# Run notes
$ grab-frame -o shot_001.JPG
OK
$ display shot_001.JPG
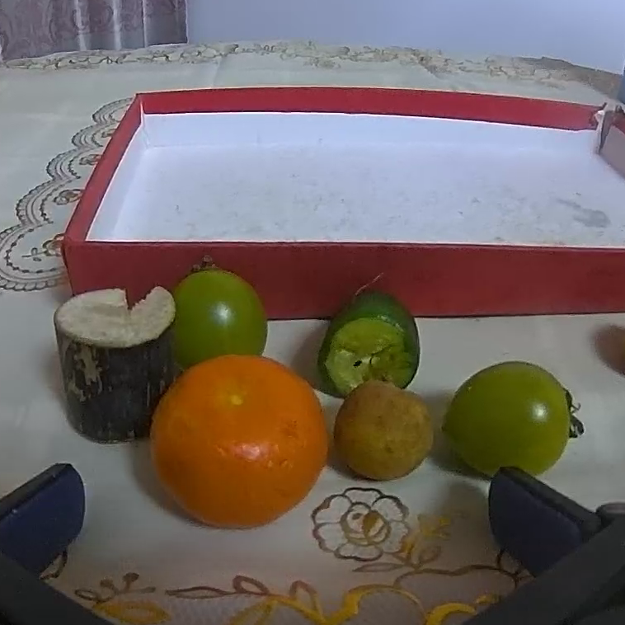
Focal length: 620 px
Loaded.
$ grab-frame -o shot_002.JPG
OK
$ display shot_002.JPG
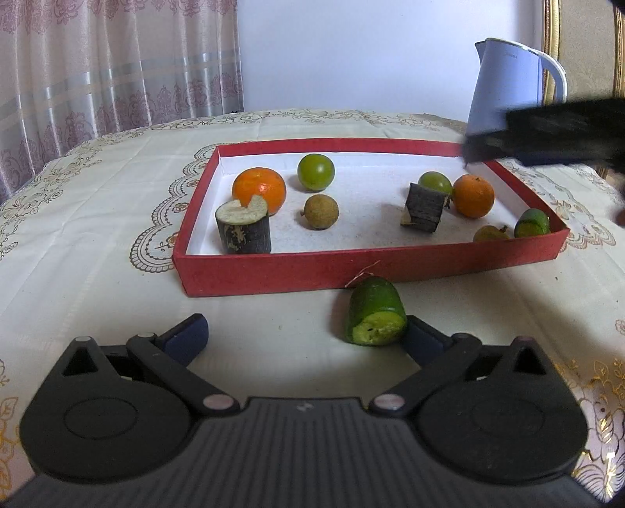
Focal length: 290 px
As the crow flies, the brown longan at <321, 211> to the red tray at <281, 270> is 6.9 cm.
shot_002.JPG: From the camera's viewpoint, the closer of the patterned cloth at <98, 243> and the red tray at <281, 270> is the red tray.
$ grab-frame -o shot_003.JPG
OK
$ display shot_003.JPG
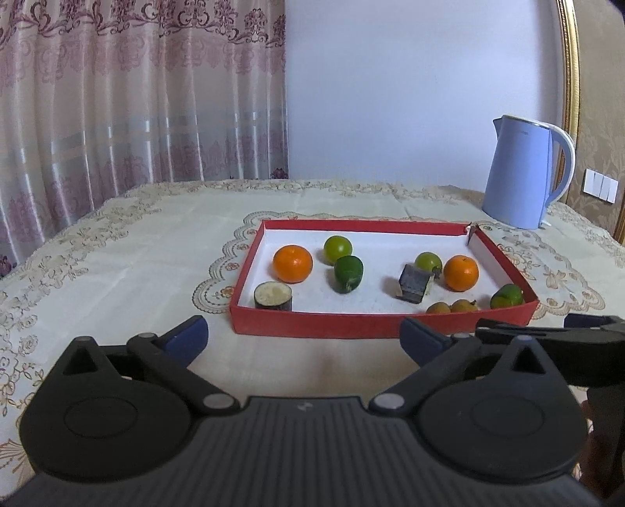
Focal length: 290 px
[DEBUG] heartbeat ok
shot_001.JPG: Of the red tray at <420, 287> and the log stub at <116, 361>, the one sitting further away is the red tray.
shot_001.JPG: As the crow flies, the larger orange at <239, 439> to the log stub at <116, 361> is 4.3 cm.
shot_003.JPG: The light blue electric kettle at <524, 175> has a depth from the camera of 44.7 cm.
